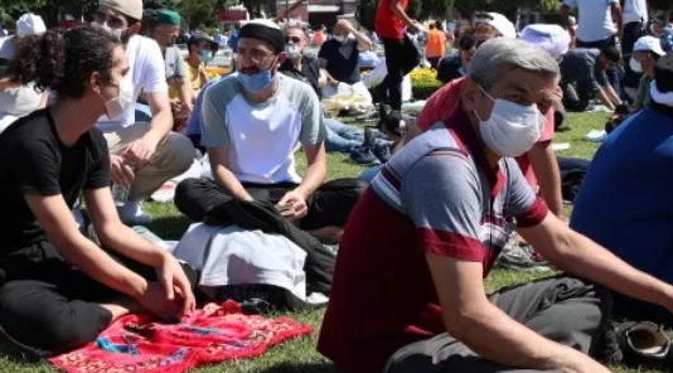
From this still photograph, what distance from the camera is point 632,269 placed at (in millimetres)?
3928

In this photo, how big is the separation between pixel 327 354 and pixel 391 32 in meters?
8.63

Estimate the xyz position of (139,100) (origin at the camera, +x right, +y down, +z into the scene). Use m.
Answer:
(-1.59, -0.69, 8.60)

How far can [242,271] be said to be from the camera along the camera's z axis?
5.22 metres

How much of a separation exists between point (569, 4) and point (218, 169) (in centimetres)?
984

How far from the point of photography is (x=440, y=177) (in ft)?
10.7

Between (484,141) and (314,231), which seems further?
(314,231)

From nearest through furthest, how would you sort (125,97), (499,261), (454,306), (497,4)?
(454,306), (499,261), (125,97), (497,4)

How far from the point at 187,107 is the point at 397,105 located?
4.00 m

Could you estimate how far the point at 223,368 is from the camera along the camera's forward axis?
4.25 m

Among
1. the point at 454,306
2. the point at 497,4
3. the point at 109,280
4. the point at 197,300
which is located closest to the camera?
the point at 454,306

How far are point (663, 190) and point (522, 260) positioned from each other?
1.78 metres

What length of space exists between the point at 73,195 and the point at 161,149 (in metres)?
2.76

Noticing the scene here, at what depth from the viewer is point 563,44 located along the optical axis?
1036cm

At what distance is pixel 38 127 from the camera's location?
428cm

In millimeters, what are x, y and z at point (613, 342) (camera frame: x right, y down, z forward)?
(1091, 613, 4557)

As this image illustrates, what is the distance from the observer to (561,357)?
341 cm

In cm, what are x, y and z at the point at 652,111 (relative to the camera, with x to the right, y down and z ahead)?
(130, -32, 466)

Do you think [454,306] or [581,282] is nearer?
[454,306]

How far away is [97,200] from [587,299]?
1996mm

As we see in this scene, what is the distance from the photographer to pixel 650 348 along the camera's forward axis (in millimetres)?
4541

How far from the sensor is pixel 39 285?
173 inches

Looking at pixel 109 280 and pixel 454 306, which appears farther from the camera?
pixel 109 280
